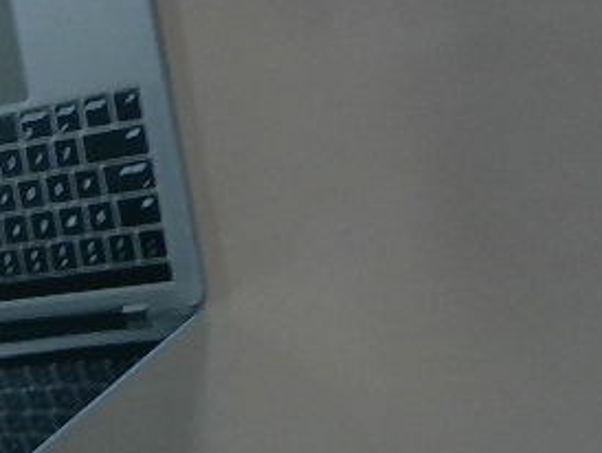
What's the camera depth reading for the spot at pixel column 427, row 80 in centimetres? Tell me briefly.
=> Roughly 47.4 cm.
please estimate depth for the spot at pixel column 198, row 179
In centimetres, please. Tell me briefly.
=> Its depth is about 52.6 cm.
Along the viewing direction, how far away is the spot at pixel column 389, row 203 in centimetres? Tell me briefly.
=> About 48.9 cm.
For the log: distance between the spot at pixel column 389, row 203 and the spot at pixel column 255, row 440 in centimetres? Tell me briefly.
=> Roughly 14.6 cm in a straight line.
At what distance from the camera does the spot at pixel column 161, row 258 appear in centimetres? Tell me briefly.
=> The depth is 53.3 cm.
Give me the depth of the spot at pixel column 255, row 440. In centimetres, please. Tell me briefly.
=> It's about 53.2 cm away.
